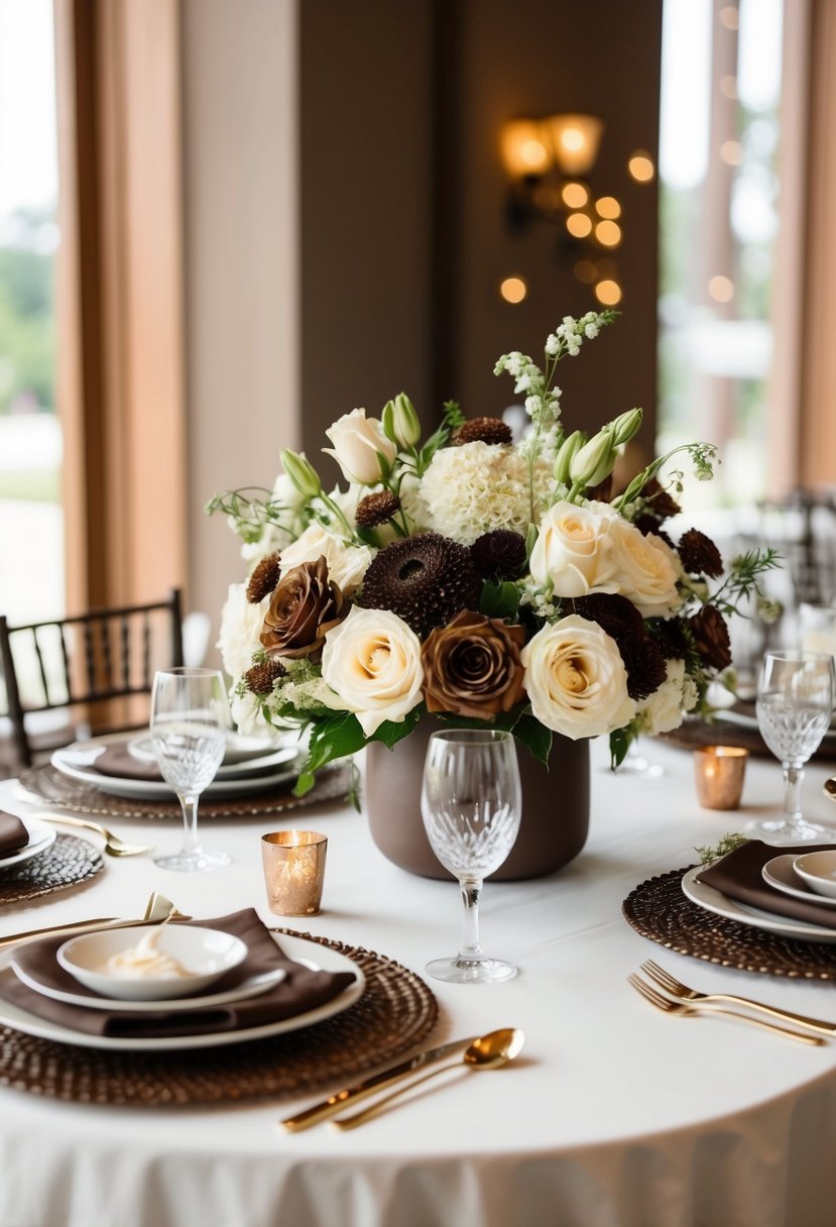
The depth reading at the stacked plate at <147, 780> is 202 cm.
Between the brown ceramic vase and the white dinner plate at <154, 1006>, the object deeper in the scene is the brown ceramic vase.
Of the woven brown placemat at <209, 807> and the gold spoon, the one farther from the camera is the woven brown placemat.
